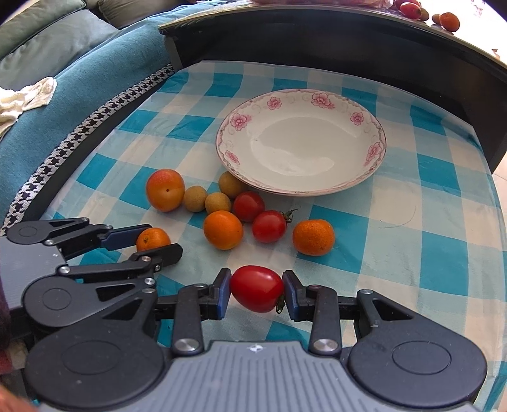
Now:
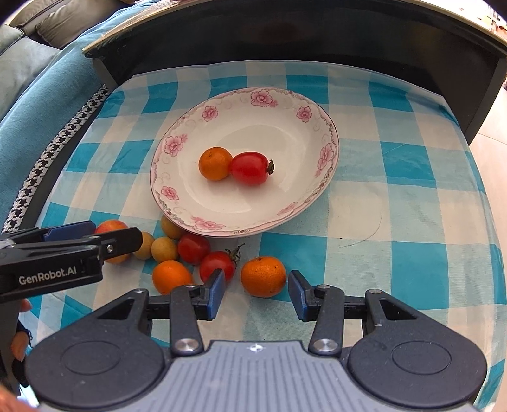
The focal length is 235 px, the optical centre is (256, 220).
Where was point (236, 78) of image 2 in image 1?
[298, 81]
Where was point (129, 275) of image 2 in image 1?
[171, 225]
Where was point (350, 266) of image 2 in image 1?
[387, 244]
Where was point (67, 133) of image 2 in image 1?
[127, 97]
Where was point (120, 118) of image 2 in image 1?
[182, 95]
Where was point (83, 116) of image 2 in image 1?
[144, 86]
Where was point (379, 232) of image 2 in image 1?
[412, 222]
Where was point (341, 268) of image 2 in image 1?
[379, 245]
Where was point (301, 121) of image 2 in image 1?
[353, 124]
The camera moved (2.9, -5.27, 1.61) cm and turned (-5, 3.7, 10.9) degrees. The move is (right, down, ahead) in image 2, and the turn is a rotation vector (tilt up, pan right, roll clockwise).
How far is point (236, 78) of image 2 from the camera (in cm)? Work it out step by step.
In image 1: (298, 81)
Lens distortion: too large to triangulate
Depth by eye ~ 29.0 cm
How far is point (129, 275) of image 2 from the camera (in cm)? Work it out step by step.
In image 1: (171, 225)
Lens distortion: too large to triangulate
Depth by eye ~ 21.0 cm
